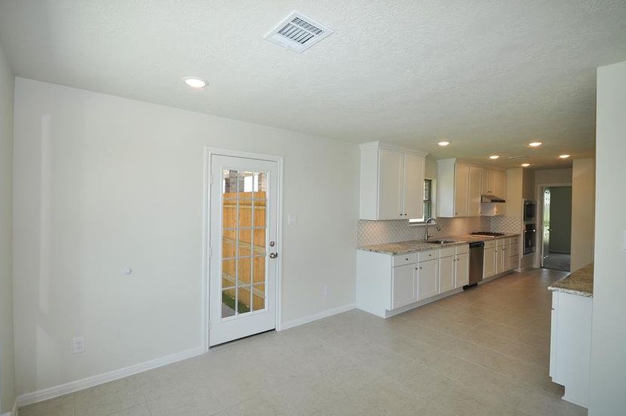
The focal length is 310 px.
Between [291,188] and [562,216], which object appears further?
[562,216]

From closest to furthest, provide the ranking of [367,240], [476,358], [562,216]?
[476,358]
[367,240]
[562,216]

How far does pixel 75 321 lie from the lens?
8.11 feet

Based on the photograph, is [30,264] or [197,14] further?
[30,264]

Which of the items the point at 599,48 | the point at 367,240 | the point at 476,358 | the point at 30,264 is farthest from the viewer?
the point at 367,240

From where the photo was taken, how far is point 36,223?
7.55 ft

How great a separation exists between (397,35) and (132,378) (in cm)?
332

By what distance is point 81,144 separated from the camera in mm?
2469

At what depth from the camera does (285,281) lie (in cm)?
381

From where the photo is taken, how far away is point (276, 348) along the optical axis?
330 cm

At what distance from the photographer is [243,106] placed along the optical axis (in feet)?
9.35

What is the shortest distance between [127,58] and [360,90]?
1.63 metres

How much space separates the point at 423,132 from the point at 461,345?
248 cm

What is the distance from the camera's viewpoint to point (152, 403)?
2369mm

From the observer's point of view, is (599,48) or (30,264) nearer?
(599,48)

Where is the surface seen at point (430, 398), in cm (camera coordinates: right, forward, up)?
(93, 250, -152)

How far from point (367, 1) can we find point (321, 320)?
3669mm

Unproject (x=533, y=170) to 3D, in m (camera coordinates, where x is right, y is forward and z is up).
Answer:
(5.36, 7.64, 0.92)

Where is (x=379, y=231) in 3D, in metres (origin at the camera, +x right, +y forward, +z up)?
(1.06, 4.96, -0.38)

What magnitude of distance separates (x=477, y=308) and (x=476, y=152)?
2495 mm

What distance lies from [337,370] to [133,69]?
2975 millimetres

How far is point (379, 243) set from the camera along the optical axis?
16.3 ft

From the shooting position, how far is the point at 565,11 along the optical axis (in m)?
1.43
